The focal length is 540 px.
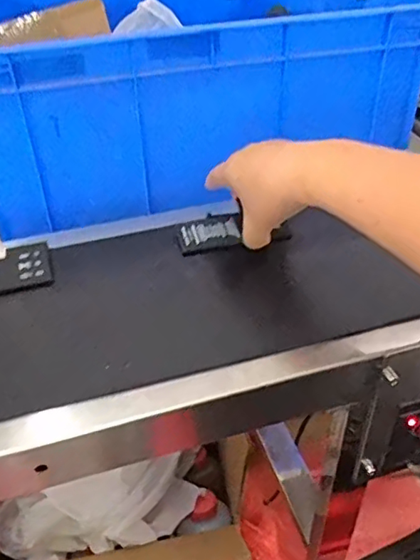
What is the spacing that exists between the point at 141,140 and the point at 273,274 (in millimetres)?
259

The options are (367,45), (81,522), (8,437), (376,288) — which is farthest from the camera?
(81,522)

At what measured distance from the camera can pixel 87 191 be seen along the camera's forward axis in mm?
667

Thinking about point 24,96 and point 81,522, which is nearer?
point 24,96

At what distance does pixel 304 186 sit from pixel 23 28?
0.689 m

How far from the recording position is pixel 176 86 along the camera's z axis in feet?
2.054

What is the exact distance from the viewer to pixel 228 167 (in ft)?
1.531

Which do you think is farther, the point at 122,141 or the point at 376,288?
the point at 122,141

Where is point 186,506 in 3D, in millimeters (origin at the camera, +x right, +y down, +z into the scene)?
(-34, 337, 783)

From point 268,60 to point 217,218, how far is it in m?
0.230

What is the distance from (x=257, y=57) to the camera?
2.063 ft

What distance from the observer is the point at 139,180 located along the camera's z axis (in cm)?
67.4

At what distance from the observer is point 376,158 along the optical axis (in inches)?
14.02

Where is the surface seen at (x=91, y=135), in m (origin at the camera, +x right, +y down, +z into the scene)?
(-0.138, -0.167, 0.634)

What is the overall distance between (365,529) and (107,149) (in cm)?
87.5

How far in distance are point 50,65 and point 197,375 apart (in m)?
0.384

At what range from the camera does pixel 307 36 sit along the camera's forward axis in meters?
0.629

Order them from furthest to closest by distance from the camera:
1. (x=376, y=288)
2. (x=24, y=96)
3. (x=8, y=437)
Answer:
(x=24, y=96) → (x=376, y=288) → (x=8, y=437)

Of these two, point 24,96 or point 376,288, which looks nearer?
point 376,288

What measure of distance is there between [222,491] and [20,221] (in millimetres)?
498

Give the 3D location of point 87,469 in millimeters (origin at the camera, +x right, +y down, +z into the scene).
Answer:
(-83, 129, 358)

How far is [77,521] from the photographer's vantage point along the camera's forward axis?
0.725 meters

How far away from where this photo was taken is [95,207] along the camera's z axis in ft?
2.227
